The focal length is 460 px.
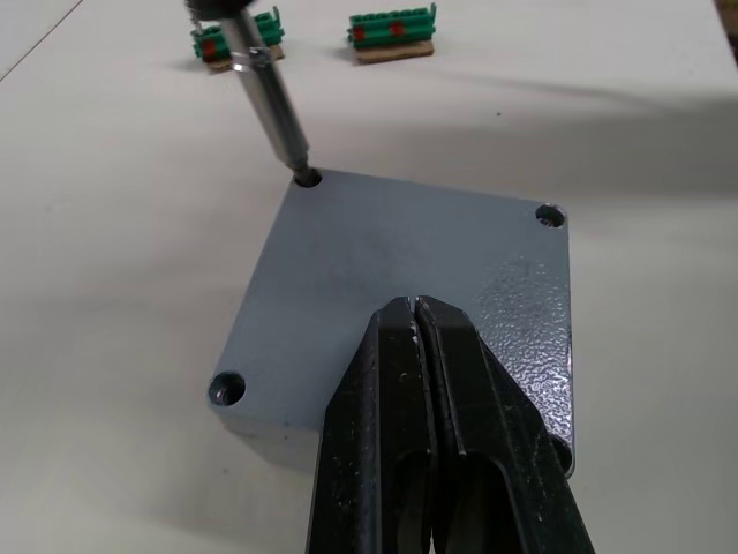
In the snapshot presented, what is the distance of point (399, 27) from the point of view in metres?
0.242

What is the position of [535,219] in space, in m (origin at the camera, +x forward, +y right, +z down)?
(0.119, 0.043, -0.015)

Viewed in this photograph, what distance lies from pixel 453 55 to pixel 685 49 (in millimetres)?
136

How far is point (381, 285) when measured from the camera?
0.107m

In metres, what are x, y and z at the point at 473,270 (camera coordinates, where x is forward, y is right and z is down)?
(0.109, 0.025, -0.001)

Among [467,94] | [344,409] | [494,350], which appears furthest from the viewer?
[467,94]

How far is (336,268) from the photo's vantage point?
108 mm

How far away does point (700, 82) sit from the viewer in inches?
9.56

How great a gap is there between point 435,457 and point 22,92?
288 mm

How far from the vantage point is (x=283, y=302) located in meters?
0.104

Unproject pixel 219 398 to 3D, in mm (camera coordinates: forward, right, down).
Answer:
(96, -32, 26)

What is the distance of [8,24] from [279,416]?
0.319 metres

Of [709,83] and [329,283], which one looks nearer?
[329,283]

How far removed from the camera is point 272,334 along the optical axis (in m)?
0.100

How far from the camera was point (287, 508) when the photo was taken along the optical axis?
0.444 ft

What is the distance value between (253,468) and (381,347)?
87 millimetres

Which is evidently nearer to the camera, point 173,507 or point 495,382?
point 495,382

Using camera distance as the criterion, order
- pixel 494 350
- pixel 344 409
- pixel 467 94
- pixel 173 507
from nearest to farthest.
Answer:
1. pixel 344 409
2. pixel 494 350
3. pixel 173 507
4. pixel 467 94

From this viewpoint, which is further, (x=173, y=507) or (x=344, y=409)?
(x=173, y=507)

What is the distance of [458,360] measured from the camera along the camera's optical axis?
7.4cm

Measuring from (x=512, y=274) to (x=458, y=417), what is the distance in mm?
56

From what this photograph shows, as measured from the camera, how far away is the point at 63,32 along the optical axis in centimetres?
26.5

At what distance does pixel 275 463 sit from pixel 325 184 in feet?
0.287
